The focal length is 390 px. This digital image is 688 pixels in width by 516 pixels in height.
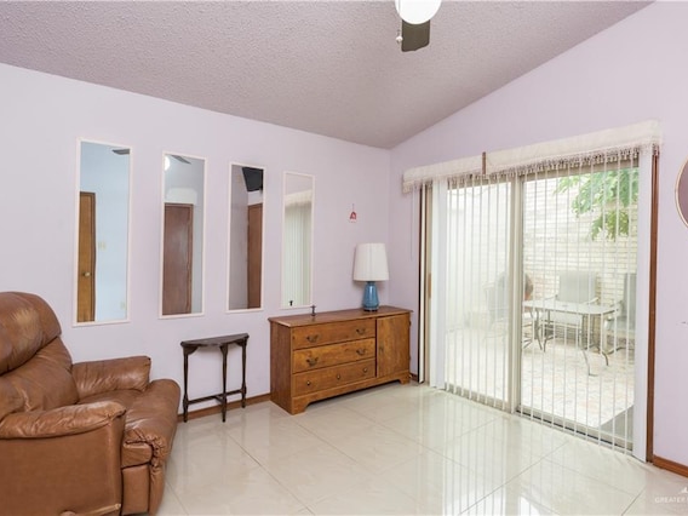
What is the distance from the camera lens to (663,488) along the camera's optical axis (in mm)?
2268

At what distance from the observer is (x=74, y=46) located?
7.56 feet

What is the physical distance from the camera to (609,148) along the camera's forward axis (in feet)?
8.68

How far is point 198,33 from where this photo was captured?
2.32 m

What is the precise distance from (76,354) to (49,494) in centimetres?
116

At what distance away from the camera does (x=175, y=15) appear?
85.4 inches

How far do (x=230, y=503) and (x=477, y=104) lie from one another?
352 centimetres

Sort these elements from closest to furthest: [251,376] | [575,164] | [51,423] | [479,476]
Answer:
[51,423]
[479,476]
[575,164]
[251,376]

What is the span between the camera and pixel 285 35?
2425mm

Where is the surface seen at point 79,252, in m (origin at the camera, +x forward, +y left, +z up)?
(2.64, 1.81, 0.04)

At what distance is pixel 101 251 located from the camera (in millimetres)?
2716

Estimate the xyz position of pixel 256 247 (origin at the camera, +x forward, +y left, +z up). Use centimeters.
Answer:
(344, 78, 9)

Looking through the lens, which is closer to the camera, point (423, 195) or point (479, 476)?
point (479, 476)

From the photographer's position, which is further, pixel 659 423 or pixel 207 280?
pixel 207 280

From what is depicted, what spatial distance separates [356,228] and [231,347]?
1740mm

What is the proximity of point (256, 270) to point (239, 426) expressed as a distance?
1.27m

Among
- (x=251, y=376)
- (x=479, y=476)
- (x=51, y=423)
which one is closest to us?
(x=51, y=423)

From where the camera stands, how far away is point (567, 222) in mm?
2905

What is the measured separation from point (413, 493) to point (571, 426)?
1.50 m

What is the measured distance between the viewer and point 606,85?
2.75 metres

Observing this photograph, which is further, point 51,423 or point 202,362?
point 202,362

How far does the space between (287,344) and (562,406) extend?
2.16 metres

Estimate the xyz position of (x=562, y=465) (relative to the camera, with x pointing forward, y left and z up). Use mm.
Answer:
(2494, -1372, -1306)
